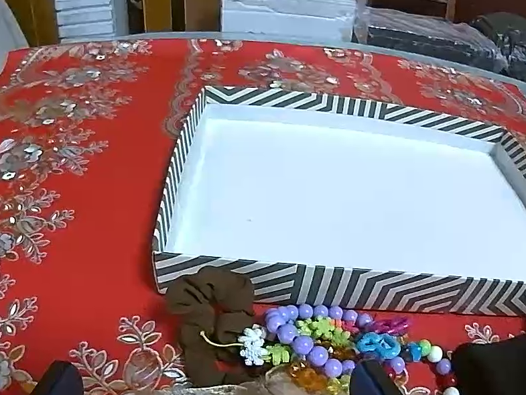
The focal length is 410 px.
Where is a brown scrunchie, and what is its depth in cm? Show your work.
Position in the image: (215, 300)
Opposite edges: (179, 326), (249, 325)
Size in pixels = √((249 - 179)² + (326 - 325)²) = 70 px
Actual size ≈ 3.4 cm
Depth = focal length × actual size / size in pixels = 410 × 3.4 / 70 = 19.9 cm
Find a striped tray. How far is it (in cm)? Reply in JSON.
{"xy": [278, 281], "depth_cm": 22.1}
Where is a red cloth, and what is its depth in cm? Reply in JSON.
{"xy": [3, 260], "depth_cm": 26.5}
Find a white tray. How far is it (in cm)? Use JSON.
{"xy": [352, 202], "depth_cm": 30.7}
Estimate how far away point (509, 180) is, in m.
0.34
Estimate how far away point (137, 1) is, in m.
1.11
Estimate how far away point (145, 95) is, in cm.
44.6
